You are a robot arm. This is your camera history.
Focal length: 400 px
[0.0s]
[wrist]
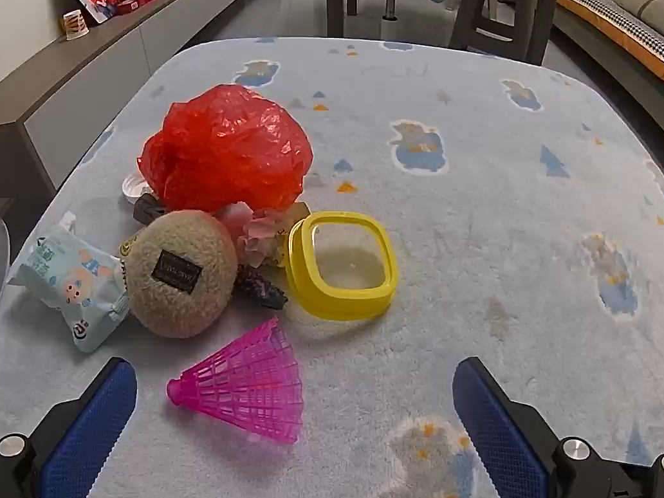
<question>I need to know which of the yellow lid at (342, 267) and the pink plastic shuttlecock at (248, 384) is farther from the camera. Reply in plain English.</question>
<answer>The yellow lid, by depth.</answer>
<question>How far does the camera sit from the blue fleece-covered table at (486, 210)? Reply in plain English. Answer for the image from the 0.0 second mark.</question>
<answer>Depth: 0.296 metres.</answer>
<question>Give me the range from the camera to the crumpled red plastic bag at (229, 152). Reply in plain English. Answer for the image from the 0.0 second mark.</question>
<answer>Somewhere near 0.214 metres.</answer>
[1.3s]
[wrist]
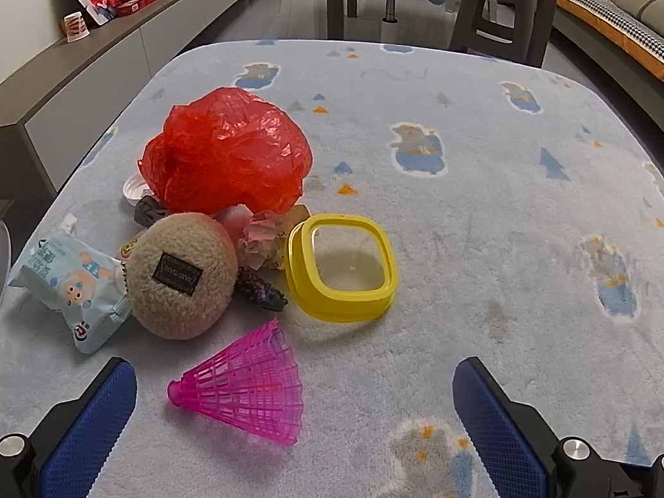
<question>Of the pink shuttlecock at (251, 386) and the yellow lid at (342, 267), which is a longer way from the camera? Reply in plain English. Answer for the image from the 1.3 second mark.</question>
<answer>The yellow lid, I'd say.</answer>
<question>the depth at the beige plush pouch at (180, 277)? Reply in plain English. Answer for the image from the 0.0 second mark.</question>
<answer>It's roughly 0.209 metres from the lens.</answer>
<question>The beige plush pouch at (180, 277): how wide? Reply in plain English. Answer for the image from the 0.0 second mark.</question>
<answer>About 0.065 metres, judging by the image.</answer>
